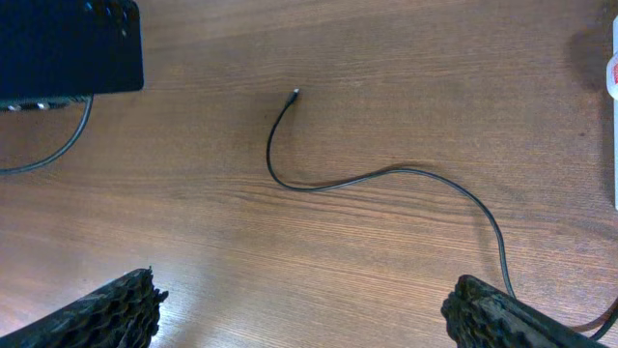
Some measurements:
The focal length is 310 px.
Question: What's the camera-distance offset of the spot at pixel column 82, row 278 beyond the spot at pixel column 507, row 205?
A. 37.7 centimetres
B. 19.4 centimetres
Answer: B. 19.4 centimetres

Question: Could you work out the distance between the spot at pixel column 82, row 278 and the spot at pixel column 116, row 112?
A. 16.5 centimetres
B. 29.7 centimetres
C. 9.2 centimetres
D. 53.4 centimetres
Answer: B. 29.7 centimetres

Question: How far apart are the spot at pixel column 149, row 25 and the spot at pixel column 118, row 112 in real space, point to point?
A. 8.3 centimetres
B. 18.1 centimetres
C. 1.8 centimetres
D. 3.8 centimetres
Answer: B. 18.1 centimetres

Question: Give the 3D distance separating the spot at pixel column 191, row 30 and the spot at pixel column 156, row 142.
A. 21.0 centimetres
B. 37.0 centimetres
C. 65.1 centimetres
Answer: A. 21.0 centimetres

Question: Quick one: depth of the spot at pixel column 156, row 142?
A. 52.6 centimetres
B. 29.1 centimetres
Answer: A. 52.6 centimetres

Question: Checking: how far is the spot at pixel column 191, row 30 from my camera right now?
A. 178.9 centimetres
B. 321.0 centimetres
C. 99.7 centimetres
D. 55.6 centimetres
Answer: D. 55.6 centimetres

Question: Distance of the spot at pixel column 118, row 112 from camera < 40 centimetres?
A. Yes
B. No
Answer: B. No

